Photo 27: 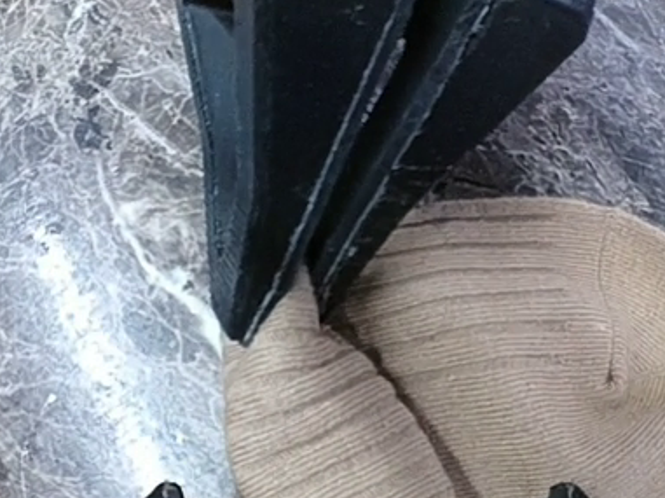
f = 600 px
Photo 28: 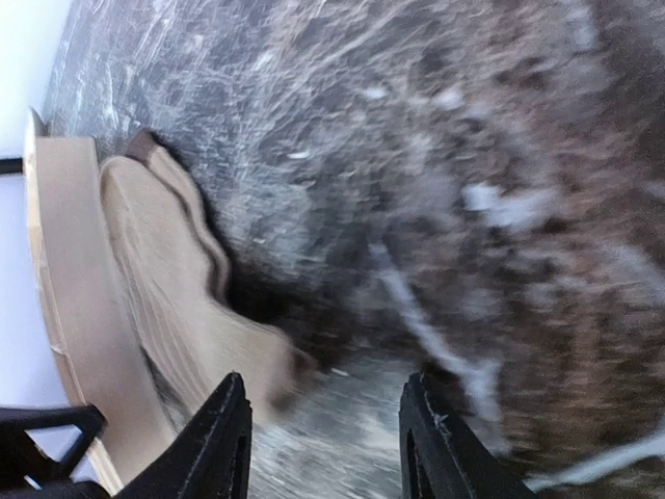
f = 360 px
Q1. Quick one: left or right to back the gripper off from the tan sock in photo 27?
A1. Left.

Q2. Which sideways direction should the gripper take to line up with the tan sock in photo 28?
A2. Left.

